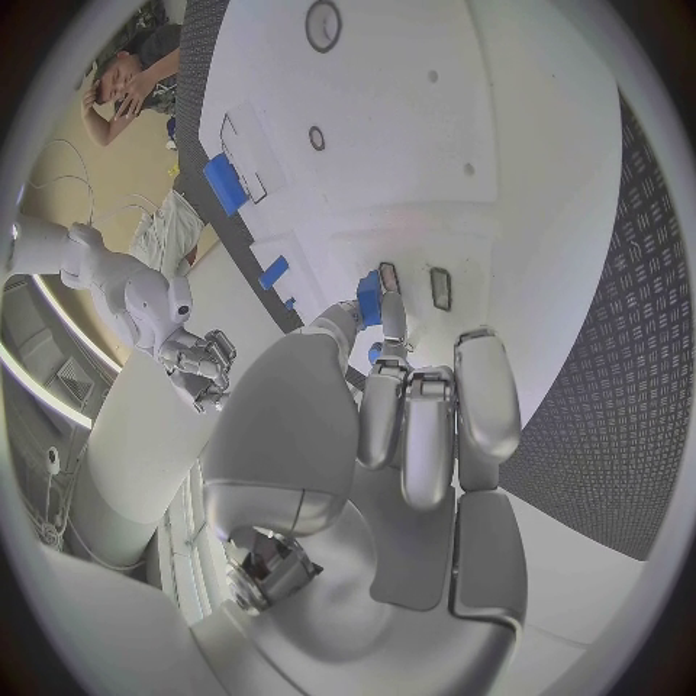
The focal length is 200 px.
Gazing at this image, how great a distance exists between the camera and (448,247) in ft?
0.275

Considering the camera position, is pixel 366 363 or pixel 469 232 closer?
pixel 469 232

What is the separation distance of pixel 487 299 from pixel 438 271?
29 mm

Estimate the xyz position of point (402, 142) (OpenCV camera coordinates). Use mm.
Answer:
(21, -69, 63)

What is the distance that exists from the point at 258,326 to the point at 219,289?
382 millimetres

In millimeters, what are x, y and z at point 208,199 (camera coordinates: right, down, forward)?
(-350, -298, 350)

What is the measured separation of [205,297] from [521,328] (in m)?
1.527

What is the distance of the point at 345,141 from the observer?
78mm

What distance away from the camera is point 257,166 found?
0.119m

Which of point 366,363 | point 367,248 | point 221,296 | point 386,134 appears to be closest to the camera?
point 386,134

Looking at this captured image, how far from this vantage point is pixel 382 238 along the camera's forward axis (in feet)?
0.362

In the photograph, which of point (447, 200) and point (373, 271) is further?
point (373, 271)

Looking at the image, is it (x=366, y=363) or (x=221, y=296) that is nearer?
(x=366, y=363)

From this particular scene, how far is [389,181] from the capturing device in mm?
80

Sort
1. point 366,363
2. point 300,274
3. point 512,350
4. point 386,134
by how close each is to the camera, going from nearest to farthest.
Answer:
point 386,134 < point 512,350 < point 300,274 < point 366,363

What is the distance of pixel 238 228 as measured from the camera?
324 mm

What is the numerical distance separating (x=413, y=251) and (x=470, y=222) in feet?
0.115

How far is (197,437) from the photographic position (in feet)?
3.831

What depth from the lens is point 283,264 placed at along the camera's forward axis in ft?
0.700

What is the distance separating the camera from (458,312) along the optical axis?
0.103 meters

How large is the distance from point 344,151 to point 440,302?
8.7 centimetres

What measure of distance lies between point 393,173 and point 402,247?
0.035 metres

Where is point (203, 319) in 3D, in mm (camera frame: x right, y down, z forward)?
(-1022, -177, 1129)
